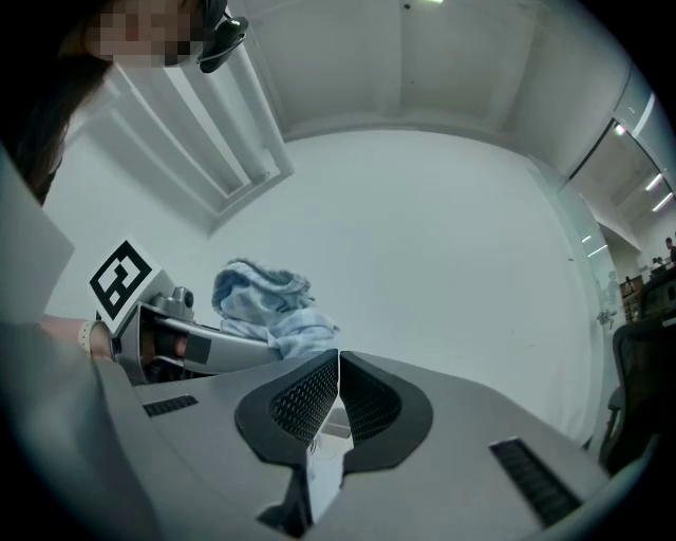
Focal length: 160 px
**Question:** Which is farther out, pixel column 345, row 254 or pixel column 250, row 207? Tell me briefly.
**Answer:** Pixel column 250, row 207 lies farther out.

**Question:** Q: distance between pixel column 472, row 340 and pixel column 250, row 207? A rough figure will do. Tell me briefly.
**Answer:** Close to 49 inches.

**Question:** So how far is pixel column 345, row 254 from pixel column 475, row 275? A rough figure will do. Tell me briefly.
**Answer:** Straight line: 21 inches.

**Question:** Need depth of pixel column 472, row 340 from the camera. A rough figure will do. Tell me briefly.
**Answer:** About 17 inches from the camera.

**Question:** How do pixel column 475, row 275 and pixel column 195, row 337 compare, which is closer to the camera? Tell me briefly.
**Answer:** The closer one is pixel column 195, row 337.

**Question:** camera to pixel column 294, row 299 distance pls
A rough figure will do. Tell me briefly.
**Answer:** Depth: 5 inches.

